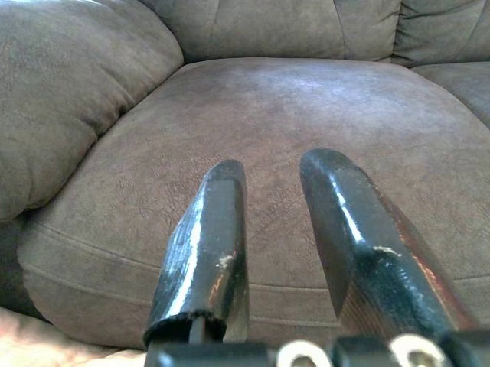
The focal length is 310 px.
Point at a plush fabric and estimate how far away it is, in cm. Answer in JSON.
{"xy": [349, 30], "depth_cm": 61.6}
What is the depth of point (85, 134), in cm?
33.0
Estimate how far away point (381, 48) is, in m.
0.64
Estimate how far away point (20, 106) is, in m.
0.27
